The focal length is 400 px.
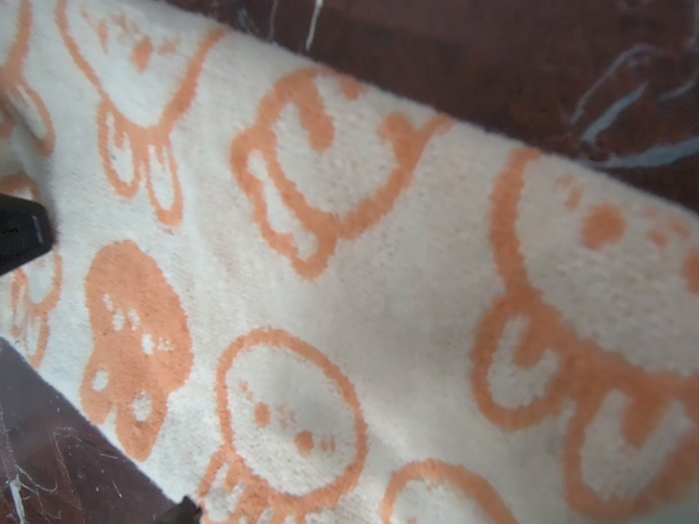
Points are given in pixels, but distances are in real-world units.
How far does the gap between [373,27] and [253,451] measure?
4.22 inches

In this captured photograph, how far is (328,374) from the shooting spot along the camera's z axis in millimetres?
101

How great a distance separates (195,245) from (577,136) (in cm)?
9.7

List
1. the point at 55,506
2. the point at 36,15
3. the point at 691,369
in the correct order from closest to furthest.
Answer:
the point at 691,369 < the point at 36,15 < the point at 55,506

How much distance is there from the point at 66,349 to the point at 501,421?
15.5cm

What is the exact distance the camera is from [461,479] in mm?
84

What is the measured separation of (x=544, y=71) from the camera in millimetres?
78

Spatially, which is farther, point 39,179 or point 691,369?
point 39,179

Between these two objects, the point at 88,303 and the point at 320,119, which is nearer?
the point at 320,119

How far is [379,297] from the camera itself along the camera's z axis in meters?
0.090

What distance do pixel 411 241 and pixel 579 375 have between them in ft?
0.133

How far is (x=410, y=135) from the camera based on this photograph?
83mm

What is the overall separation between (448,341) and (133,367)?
0.108 meters

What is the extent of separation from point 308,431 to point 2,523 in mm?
315

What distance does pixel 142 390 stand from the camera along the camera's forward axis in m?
0.138

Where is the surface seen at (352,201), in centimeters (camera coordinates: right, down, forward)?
(0.1, -1.2, 9.0)

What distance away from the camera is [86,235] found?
0.465 feet

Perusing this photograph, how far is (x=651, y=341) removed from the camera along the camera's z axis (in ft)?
0.211

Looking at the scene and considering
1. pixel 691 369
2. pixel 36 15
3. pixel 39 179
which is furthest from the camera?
pixel 39 179

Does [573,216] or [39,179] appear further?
[39,179]

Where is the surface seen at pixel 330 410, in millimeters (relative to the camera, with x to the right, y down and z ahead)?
(-4, 35, 102)

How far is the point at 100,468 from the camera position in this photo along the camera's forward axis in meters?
0.203

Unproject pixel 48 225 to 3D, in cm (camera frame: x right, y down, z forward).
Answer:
(-9.5, -1.0, 14.2)
